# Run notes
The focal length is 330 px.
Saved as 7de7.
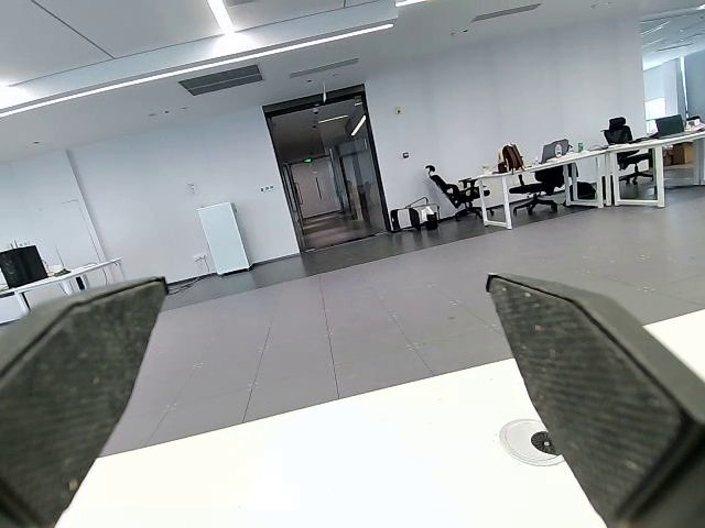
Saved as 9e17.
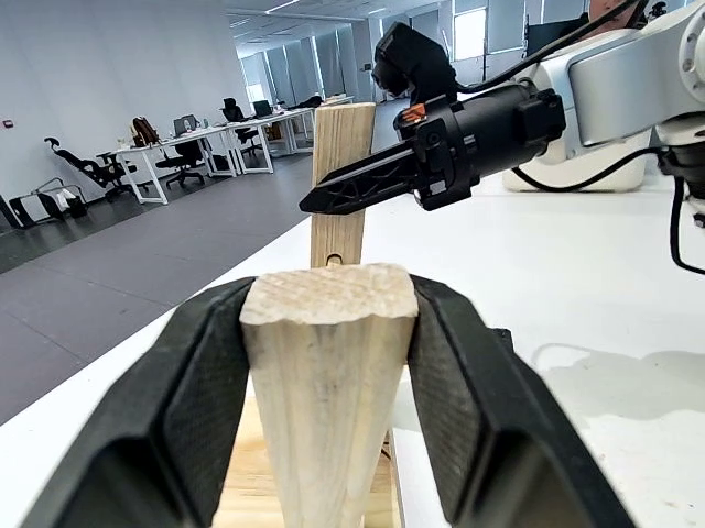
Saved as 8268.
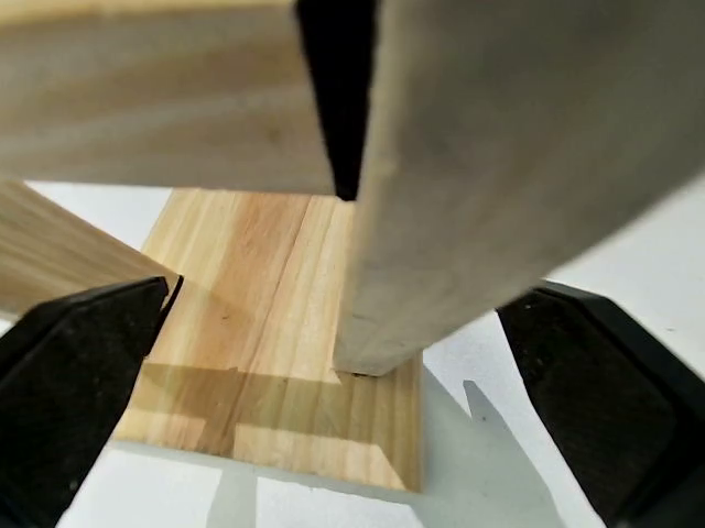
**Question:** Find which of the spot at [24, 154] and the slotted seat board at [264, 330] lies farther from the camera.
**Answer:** The slotted seat board at [264, 330] sits farther back.

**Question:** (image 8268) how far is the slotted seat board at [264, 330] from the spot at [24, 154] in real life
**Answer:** It comes to 8.9 centimetres.

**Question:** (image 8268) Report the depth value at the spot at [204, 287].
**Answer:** Close to 15.1 centimetres.

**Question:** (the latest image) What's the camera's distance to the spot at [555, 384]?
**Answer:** Maybe 6.8 centimetres.

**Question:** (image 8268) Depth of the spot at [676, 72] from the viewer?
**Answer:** It's roughly 2.1 centimetres from the lens.

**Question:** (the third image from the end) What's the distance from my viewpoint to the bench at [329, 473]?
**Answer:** 34.6 centimetres.

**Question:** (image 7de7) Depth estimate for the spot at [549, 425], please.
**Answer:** About 7.5 centimetres.

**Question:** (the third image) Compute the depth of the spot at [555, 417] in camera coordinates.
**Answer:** Depth: 6.8 centimetres.

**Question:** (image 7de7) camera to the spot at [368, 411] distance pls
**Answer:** The depth is 43.1 centimetres.

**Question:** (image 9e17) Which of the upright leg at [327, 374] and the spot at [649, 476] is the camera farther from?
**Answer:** The spot at [649, 476] is further.

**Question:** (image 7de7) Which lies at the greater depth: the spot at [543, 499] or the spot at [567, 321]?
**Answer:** Looks like the spot at [543, 499].

